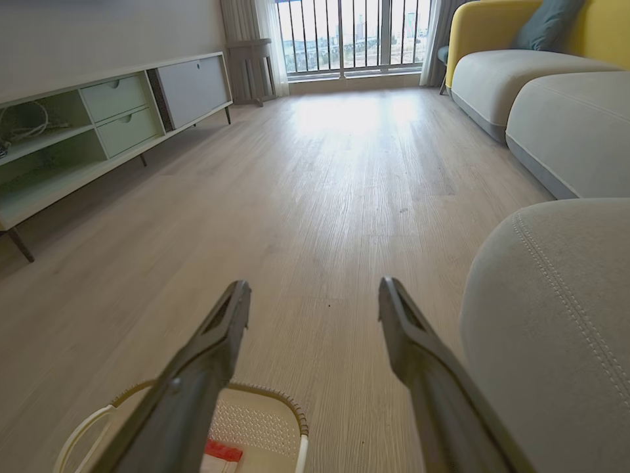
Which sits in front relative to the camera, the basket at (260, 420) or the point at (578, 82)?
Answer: basket at (260, 420)
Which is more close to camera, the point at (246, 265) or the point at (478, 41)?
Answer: point at (246, 265)
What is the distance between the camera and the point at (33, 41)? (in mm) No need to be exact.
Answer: 1378
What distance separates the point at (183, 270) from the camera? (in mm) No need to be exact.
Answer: 993
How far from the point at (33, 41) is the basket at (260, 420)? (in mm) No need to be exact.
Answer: 1883
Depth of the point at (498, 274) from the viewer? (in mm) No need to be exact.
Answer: 414
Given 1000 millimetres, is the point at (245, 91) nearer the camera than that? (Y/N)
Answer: N.
